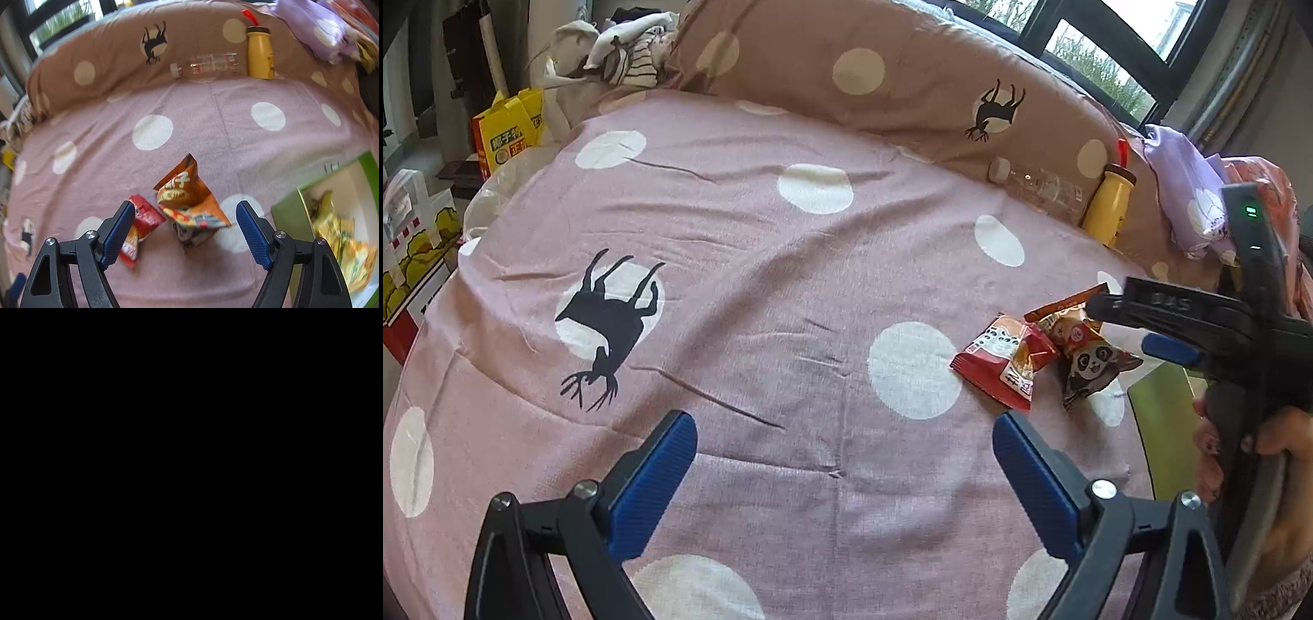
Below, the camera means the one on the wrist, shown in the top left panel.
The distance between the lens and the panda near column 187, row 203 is 5.7 in.
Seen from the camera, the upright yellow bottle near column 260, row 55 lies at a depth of 11.7 in.
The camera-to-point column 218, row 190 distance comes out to 7.7 in.
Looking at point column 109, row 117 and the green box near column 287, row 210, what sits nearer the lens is the green box near column 287, row 210.
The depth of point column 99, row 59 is 11.8 in.
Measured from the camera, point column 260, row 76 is 12.7 in away.
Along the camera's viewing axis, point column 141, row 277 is 5.5 in out.
